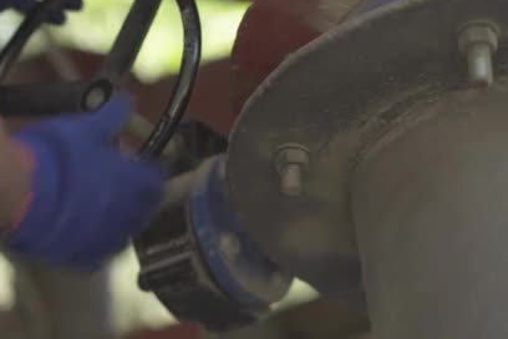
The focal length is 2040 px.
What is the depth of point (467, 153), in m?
1.430
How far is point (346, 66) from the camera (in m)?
1.443
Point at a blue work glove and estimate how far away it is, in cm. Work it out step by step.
Location: (84, 190)
Opposite edges: (60, 264), (115, 97)
Size in the image = sqrt((115 - 60)**2 + (264 - 97)**2) = 176 px
Physical size ~ 13.0 cm
Depth = focal length * physical size / size in the image = 2040 * 13.0 / 176 = 150.7 cm
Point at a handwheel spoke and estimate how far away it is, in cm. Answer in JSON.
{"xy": [51, 97], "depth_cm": 178.4}
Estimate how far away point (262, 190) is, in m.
1.567
